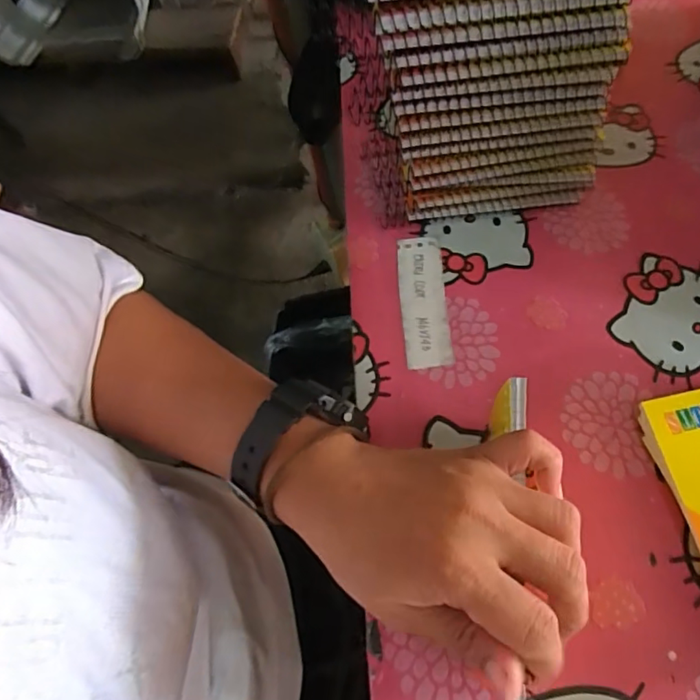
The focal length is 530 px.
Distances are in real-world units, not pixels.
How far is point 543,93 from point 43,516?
325 millimetres

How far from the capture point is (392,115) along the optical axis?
32.1 centimetres

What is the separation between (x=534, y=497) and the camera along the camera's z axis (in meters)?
0.212

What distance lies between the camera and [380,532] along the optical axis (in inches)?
8.47

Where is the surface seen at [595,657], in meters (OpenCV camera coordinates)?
(0.127, 0.157, 0.260)

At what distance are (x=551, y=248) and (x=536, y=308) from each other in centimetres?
5.4

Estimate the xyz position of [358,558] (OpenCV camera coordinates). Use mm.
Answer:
(6, 83, 218)

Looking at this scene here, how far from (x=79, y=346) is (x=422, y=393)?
194mm

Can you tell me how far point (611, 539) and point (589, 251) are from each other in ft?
0.652

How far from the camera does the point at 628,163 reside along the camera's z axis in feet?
1.303

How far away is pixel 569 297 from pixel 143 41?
1.804 metres

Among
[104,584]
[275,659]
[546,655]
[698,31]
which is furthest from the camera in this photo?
[698,31]

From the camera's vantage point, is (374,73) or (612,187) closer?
(374,73)

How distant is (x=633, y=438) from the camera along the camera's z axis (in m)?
0.301

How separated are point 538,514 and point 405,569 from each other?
0.057m

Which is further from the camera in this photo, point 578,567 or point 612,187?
point 612,187

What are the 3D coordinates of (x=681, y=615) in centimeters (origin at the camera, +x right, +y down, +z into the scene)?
(17.4, 13.8, 25.8)

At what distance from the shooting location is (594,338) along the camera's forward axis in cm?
33.2

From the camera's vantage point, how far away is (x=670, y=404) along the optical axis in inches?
10.92

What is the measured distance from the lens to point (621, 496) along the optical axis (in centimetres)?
29.0

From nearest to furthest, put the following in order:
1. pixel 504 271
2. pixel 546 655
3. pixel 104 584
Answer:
pixel 546 655
pixel 104 584
pixel 504 271

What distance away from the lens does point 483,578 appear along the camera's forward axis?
0.627 feet

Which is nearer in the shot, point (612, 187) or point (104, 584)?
point (104, 584)
